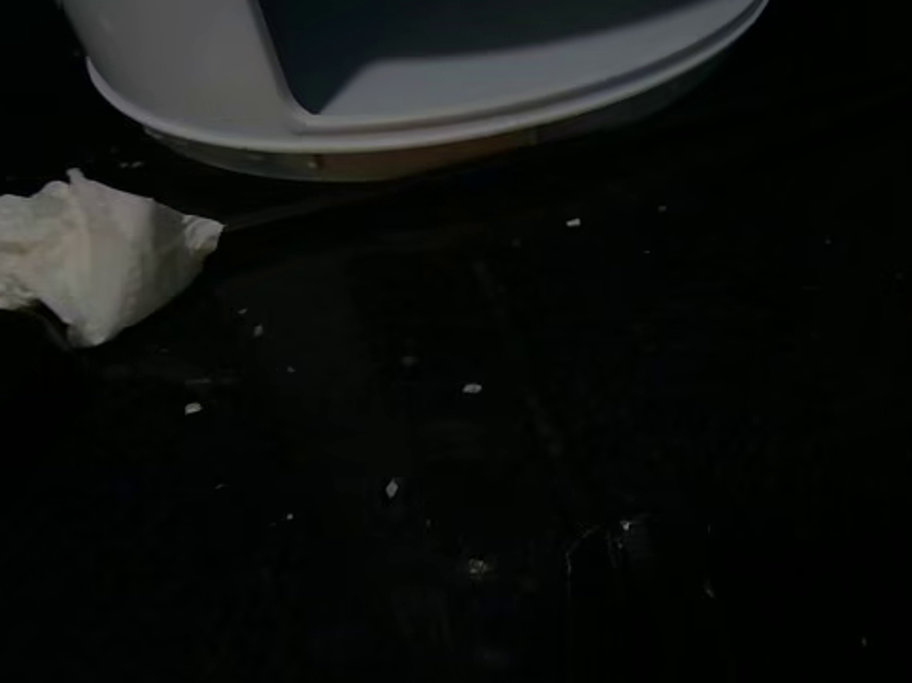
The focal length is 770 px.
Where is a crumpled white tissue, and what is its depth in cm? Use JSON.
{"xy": [82, 259], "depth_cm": 21.5}
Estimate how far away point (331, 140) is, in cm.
25.4
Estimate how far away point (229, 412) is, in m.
0.20
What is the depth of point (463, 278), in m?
0.23
